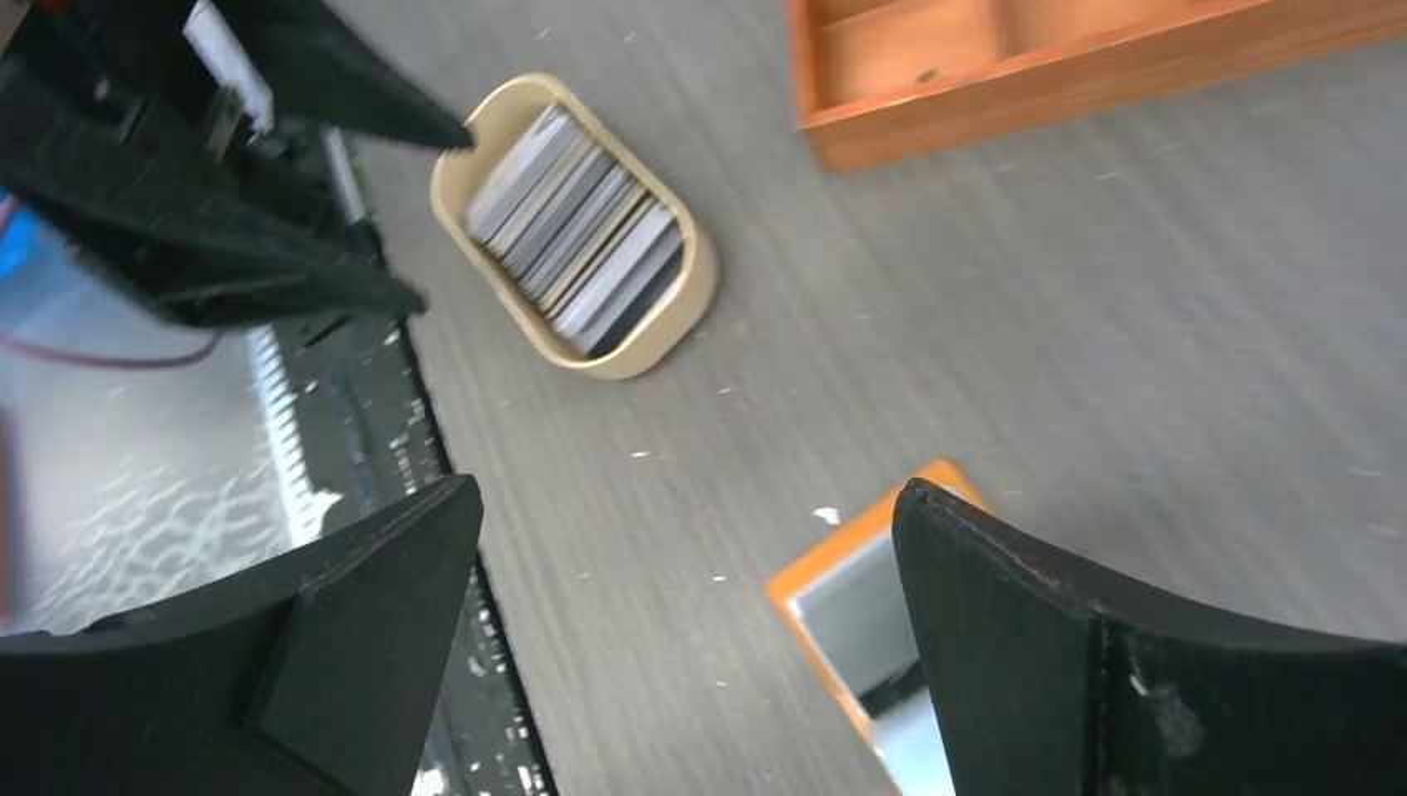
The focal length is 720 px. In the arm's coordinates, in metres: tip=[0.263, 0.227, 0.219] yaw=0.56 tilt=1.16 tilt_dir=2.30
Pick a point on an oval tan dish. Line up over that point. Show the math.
Oval tan dish: pixel (530, 92)
Going straight down, the gripper lands at: (844, 547)
Error right in the image ≈ -0.163 m
Error up in the image ≈ 0.265 m
Image right, in the arm's axes = (cos(yaw), sin(yaw)) = (cos(0.56), sin(0.56)) = (0.847, 0.531)
Image up, in the arm's axes = (-sin(yaw), cos(yaw)) = (-0.531, 0.847)
Move = error right × image right + error up × image up = -0.163 × (0.847, 0.531) + 0.265 × (-0.531, 0.847) = (-0.279, 0.138) m
Target = tip + move = (0.263, 0.227) + (-0.279, 0.138) = (-0.016, 0.365) m
Distance to move = √((-0.279)² + 0.138²) = 0.311 m
Lined up before moving (within 0.02 m)? 0.311 ≥ 0.02, so no
